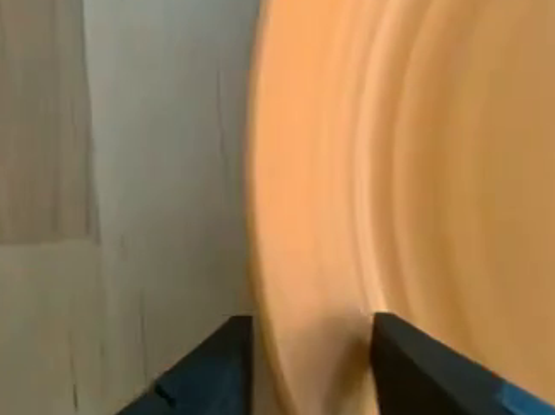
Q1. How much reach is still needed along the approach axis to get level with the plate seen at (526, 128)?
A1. ~2.1 centimeters.

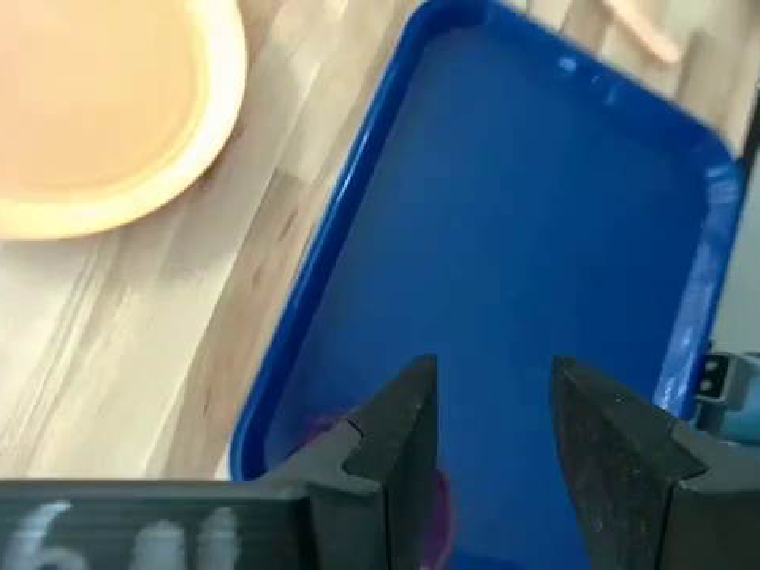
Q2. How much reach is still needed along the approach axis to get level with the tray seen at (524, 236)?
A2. ~34.4 centimeters.

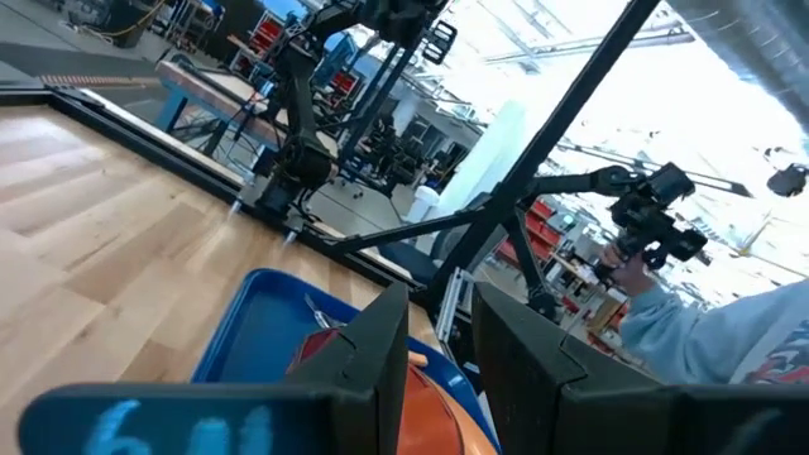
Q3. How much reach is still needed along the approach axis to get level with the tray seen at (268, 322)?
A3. ~32.2 centimeters.

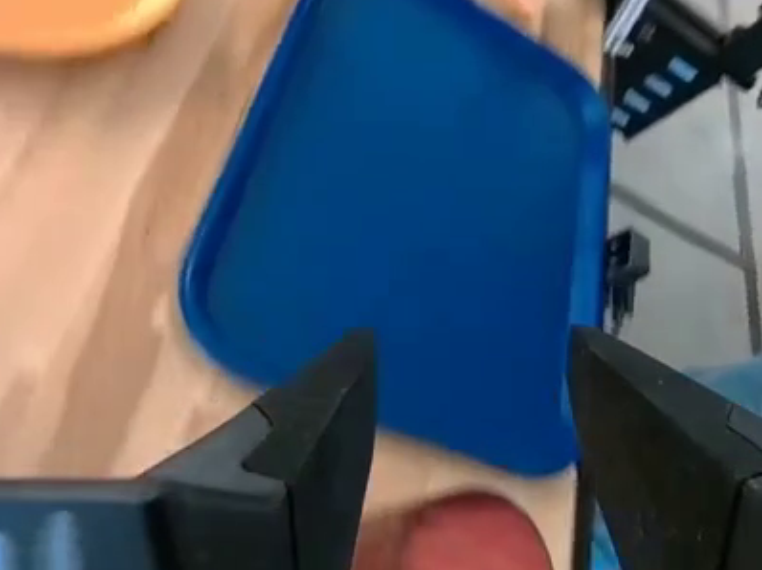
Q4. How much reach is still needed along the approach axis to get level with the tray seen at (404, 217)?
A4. ~41.5 centimeters.

